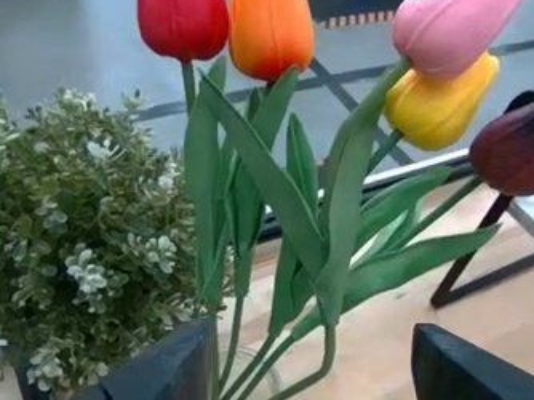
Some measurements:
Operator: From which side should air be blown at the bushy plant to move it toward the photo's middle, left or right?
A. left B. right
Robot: A
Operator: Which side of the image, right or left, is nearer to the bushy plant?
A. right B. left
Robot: B
